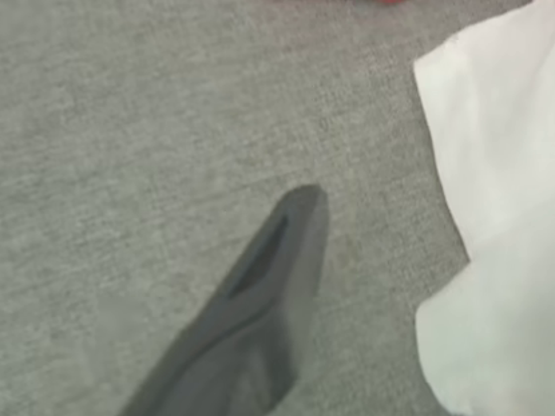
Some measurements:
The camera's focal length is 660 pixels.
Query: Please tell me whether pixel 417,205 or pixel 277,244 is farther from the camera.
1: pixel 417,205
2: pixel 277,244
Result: 1: pixel 417,205
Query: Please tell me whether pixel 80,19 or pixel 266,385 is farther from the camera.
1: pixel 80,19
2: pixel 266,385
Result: 1: pixel 80,19
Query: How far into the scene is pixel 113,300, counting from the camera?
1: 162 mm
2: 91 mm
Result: 1: 162 mm
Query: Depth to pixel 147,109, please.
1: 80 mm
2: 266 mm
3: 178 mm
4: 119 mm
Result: 3: 178 mm
